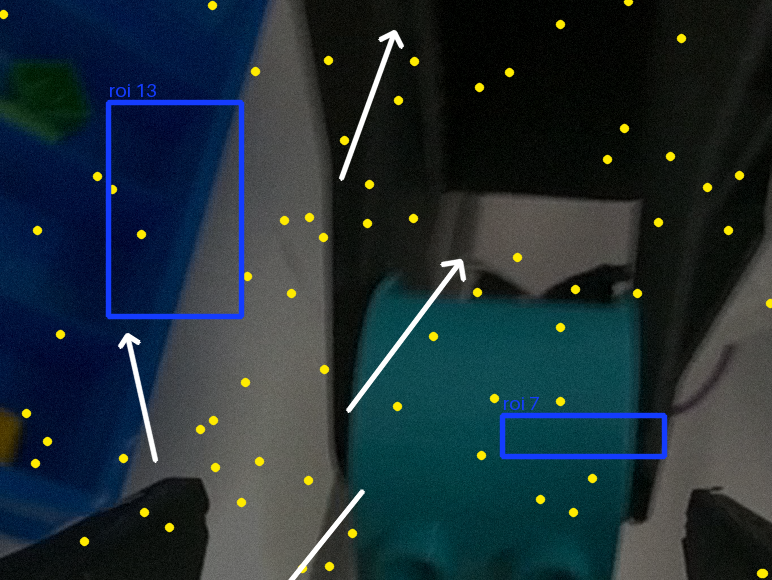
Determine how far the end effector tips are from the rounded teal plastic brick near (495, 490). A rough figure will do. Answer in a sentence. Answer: It measures 5 centimetres.
